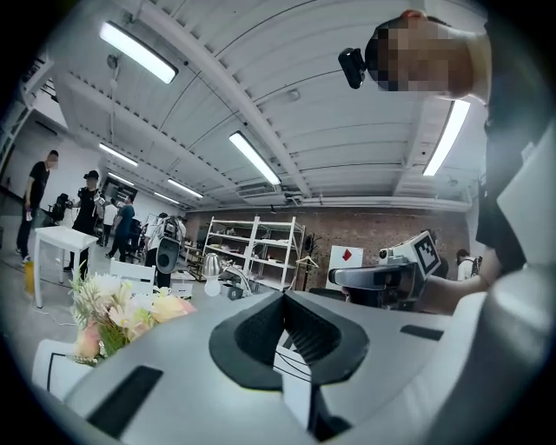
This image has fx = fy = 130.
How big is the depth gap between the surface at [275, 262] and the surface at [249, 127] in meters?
0.94 m

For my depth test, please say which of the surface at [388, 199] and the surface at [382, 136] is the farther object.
The surface at [388, 199]

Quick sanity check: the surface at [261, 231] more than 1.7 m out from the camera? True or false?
True

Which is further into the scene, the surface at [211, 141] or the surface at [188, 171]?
The surface at [188, 171]

